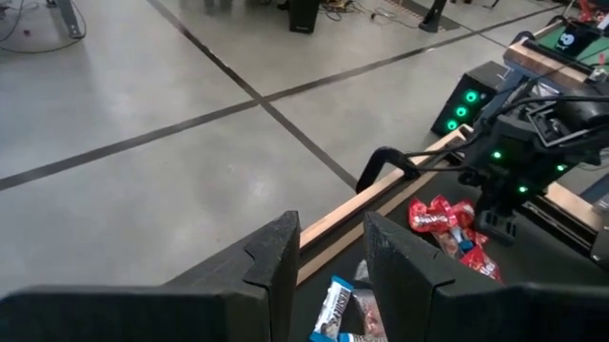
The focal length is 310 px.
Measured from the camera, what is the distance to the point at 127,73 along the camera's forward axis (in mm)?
2173

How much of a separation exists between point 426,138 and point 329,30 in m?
1.80

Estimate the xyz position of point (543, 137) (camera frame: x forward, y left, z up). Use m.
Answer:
(0.382, -0.297, 0.046)

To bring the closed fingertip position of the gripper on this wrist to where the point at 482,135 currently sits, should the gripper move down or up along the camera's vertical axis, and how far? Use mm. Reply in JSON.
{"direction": "up", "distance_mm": 73}

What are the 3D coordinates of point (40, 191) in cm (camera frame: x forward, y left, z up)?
(140.6, 122.8, -8.2)

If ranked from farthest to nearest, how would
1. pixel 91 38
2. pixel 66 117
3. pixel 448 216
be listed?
pixel 91 38 → pixel 66 117 → pixel 448 216

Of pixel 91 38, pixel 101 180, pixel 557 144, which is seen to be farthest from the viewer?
pixel 91 38

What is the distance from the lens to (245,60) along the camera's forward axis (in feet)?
8.53

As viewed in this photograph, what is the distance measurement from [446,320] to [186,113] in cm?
212.8

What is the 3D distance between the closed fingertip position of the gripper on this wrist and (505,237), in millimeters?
446

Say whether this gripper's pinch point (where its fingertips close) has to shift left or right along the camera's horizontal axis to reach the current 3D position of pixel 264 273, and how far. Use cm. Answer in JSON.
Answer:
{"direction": "left", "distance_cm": 1.9}

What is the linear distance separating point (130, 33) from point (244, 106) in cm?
133.6

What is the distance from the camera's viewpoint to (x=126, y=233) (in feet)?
4.41

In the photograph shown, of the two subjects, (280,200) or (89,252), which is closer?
(89,252)

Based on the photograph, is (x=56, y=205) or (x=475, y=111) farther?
(x=475, y=111)

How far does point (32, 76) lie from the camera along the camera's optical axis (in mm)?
1963

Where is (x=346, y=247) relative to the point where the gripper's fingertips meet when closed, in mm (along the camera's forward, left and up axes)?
(374, -53, -97)

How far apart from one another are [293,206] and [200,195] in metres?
0.48

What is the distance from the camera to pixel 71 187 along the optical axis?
1.45 metres

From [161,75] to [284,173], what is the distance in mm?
1257

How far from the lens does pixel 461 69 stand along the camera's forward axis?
3329 mm

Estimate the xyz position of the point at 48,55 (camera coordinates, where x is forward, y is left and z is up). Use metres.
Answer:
(2.145, 1.819, 0.833)

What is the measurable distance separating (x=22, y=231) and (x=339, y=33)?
10.336 feet

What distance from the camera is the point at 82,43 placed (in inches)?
91.74

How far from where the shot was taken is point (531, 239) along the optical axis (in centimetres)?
56.1

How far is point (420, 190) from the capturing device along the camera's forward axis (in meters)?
0.60

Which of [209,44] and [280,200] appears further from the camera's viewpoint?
[209,44]
